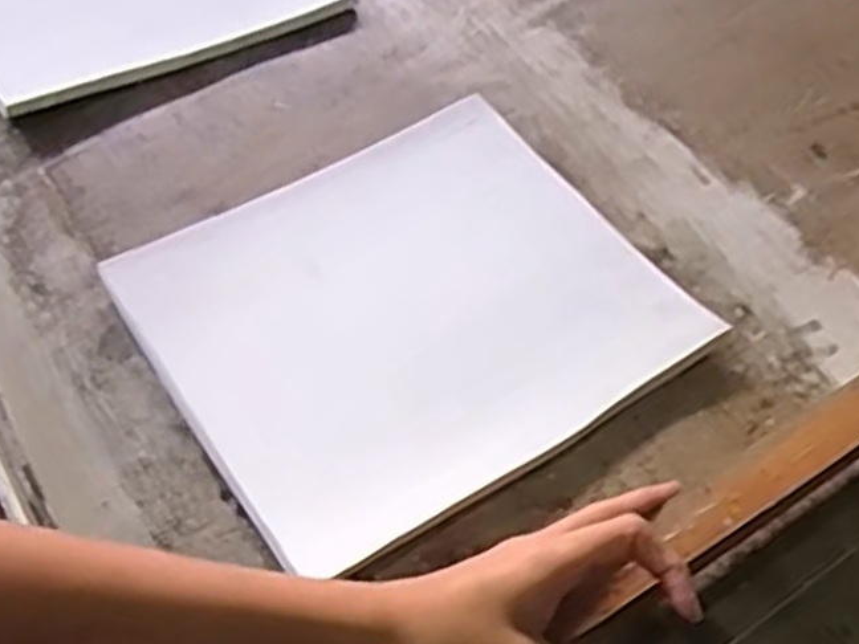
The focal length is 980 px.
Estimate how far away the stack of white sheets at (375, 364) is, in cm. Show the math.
Opposite edges: (199, 446), (596, 209)
Physical size ~ 26.3 cm
Apparent size = sqrt((596 - 199)**2 + (446 - 209)**2) = 462 px
Distance from the camera = focal length * physical size / apparent size = 980 * 26.3 / 462 = 55.8 cm
